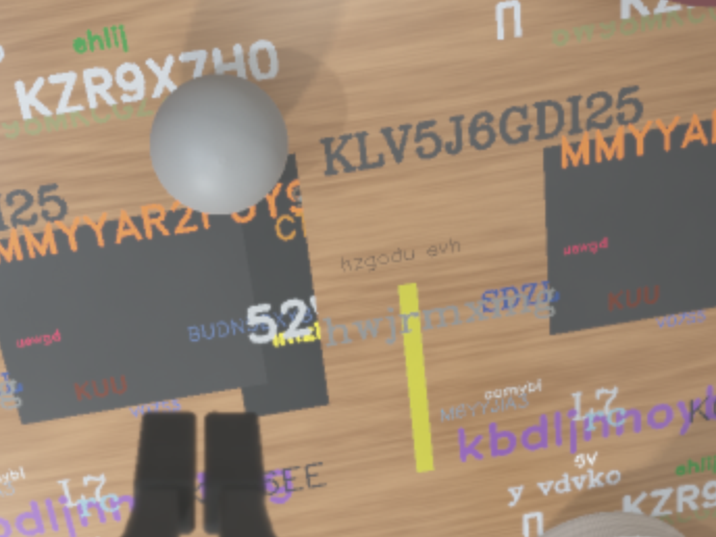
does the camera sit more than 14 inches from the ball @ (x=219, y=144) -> No.
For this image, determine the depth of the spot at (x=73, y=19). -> ~11.4 inches.
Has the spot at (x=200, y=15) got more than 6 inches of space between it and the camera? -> Yes.
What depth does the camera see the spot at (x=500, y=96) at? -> ~12.7 inches.
